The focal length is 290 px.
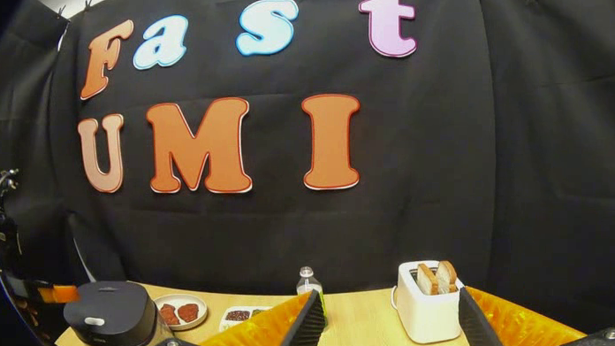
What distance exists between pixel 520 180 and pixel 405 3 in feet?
2.55

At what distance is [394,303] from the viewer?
0.70 meters

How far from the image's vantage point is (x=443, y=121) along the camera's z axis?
79.1 centimetres

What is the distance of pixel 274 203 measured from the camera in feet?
2.80

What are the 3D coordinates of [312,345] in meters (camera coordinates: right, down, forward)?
(-0.004, 0.098, 0.119)

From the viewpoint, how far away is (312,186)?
0.84 m

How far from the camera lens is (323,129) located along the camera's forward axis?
2.687ft

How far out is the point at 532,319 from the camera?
7.5 centimetres

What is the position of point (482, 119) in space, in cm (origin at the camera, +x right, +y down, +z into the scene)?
(56.5, -20.2, 77.8)

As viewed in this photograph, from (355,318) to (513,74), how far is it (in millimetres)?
982

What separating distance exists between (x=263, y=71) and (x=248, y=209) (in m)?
0.47

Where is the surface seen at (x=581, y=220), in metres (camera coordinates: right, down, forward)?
(0.681, 0.151, 0.453)

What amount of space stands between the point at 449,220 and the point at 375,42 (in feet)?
2.29

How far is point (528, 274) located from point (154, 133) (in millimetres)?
1302

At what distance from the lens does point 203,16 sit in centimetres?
78.9

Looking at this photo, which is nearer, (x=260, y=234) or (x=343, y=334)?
(x=343, y=334)

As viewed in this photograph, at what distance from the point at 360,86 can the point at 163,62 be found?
68.9cm

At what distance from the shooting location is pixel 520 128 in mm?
678

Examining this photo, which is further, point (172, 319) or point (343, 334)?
point (172, 319)

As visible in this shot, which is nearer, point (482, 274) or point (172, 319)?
point (172, 319)

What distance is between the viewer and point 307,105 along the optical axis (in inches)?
31.95
